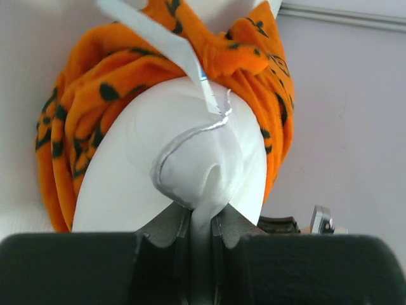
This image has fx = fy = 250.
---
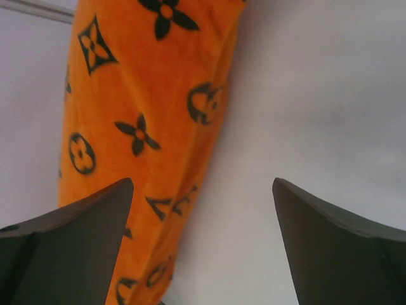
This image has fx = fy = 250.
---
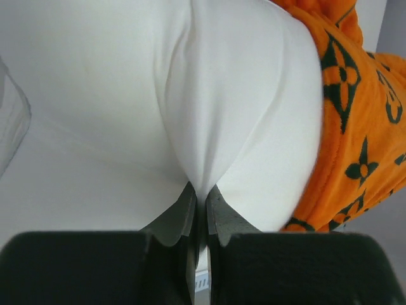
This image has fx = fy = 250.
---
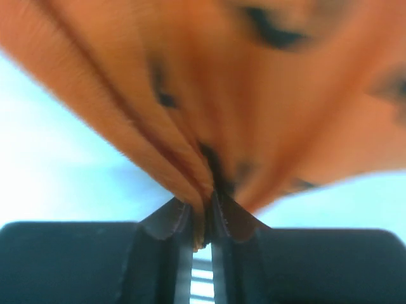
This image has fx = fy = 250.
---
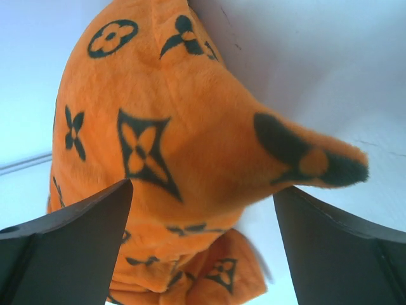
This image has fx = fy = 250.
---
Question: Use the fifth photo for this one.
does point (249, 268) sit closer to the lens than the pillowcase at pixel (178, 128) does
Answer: no

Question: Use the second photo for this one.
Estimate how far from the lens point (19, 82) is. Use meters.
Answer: 0.624 m

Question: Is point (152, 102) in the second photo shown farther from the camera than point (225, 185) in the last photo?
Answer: yes

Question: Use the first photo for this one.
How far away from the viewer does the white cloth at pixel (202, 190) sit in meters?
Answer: 0.107 m

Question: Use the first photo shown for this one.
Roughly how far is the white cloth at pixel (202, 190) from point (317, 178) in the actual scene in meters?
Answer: 0.803 m

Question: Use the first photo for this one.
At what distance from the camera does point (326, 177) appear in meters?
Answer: 0.794 m

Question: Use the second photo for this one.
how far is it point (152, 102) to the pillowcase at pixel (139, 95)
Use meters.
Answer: 0.017 m

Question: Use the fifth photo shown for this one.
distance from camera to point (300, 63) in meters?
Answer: 0.224 m

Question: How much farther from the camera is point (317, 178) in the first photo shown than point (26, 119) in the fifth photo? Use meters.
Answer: 0.126 m

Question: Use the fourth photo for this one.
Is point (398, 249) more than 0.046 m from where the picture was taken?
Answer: no

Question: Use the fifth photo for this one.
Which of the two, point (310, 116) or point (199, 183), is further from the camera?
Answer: point (310, 116)

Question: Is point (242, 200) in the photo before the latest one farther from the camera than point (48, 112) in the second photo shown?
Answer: no

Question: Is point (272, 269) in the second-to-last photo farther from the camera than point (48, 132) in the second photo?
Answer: no

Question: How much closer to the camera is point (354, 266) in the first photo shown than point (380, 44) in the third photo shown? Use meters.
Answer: 0.748 m

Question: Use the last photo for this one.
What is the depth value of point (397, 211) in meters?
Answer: 0.197 m

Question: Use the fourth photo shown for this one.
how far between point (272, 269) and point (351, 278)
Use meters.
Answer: 0.009 m

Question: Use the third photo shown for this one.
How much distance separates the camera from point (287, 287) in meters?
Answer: 0.030 m

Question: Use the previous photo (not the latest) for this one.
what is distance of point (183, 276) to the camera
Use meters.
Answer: 0.078 m

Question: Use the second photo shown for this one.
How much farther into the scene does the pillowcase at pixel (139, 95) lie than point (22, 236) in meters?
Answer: 0.214 m

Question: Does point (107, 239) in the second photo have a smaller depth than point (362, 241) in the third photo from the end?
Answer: no

